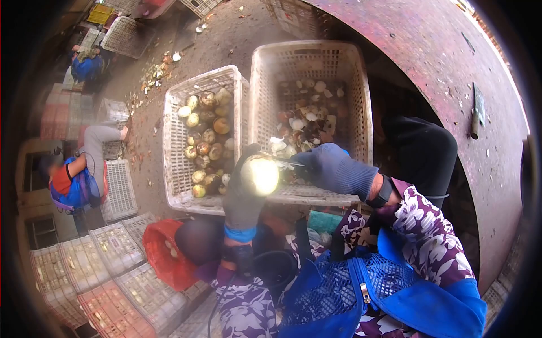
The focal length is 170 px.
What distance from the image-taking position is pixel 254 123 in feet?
1.670

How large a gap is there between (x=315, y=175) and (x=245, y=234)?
0.171 meters

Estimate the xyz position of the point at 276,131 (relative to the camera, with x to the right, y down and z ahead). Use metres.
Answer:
(0.028, -0.198, 0.710)

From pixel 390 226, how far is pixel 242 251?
272 mm

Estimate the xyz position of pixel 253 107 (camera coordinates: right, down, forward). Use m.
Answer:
(-0.049, -0.218, 0.501)

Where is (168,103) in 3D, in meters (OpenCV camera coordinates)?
(-0.429, -0.315, 0.595)

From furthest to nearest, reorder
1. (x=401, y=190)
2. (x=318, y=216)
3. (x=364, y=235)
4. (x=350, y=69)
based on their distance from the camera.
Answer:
(x=350, y=69), (x=318, y=216), (x=364, y=235), (x=401, y=190)

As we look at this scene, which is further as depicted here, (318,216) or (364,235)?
(318,216)

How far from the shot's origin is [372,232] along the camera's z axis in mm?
332

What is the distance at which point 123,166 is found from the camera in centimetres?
109.6

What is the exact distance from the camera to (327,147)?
0.897 feet

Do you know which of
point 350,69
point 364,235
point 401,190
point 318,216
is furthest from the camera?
point 350,69

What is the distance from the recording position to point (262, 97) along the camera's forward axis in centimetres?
54.8

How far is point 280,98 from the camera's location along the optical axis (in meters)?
0.723

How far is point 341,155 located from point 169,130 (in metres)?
0.666

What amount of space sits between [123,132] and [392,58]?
1714mm

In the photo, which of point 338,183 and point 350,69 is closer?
point 338,183

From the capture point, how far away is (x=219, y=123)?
0.700 metres

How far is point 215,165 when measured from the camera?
78.9 centimetres

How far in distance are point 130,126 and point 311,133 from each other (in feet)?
4.667

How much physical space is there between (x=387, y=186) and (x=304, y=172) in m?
0.149

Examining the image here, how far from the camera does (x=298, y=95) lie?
0.702m
